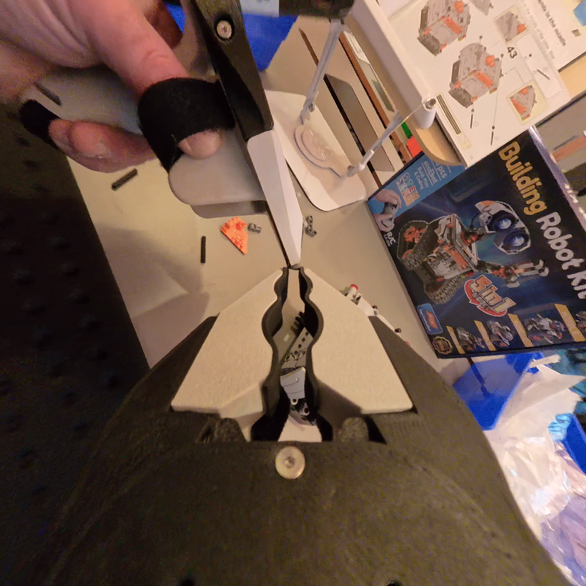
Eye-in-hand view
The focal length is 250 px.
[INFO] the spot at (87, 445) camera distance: 6.1 inches.
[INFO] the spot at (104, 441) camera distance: 2.2 inches.
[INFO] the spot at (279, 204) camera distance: 4.9 inches.
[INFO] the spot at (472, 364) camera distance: 19.2 inches.
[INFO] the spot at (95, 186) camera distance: 8.9 inches.
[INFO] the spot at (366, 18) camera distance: 10.5 inches.
